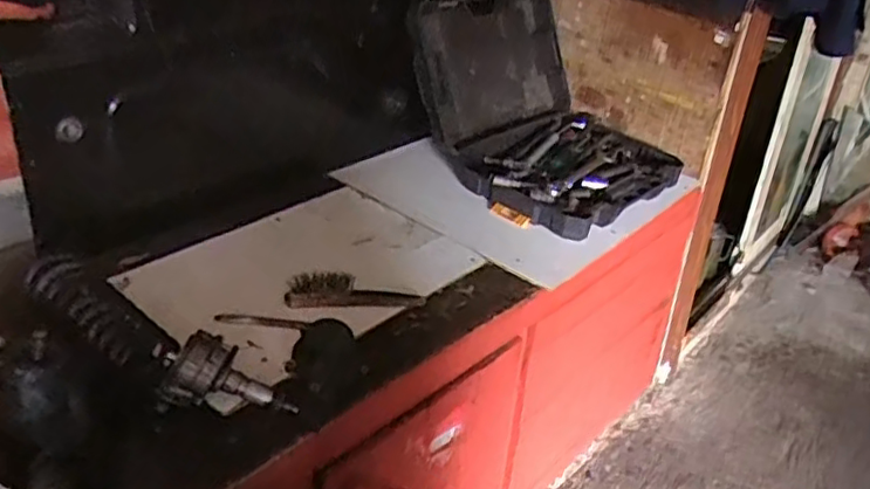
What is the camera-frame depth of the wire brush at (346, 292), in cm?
111.8
